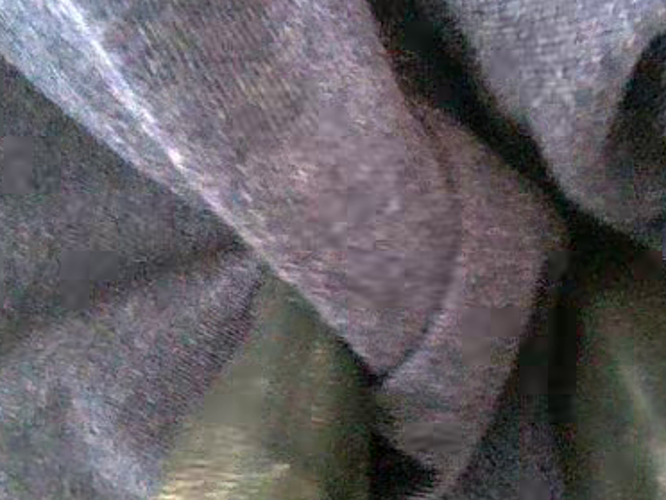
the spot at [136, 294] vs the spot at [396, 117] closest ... the spot at [396, 117]
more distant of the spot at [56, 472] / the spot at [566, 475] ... the spot at [56, 472]
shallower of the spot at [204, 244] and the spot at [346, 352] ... the spot at [346, 352]
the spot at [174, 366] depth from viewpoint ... 9.4 centimeters
